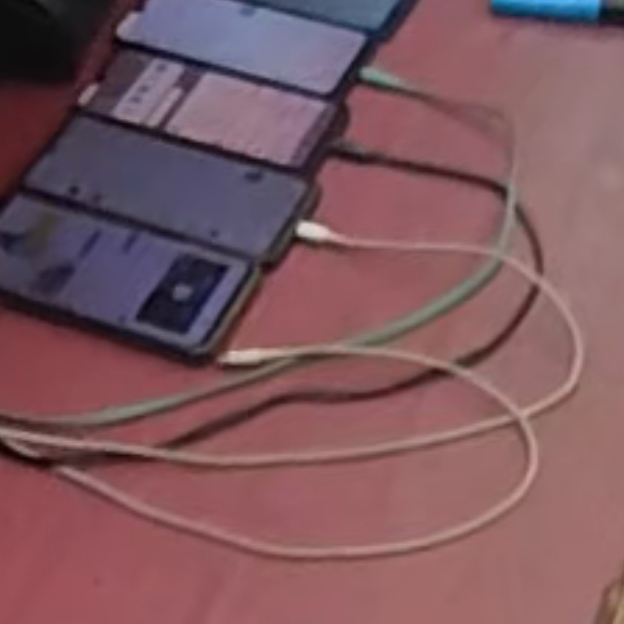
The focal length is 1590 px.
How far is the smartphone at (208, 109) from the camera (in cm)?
100.9
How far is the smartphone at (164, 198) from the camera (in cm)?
94.5
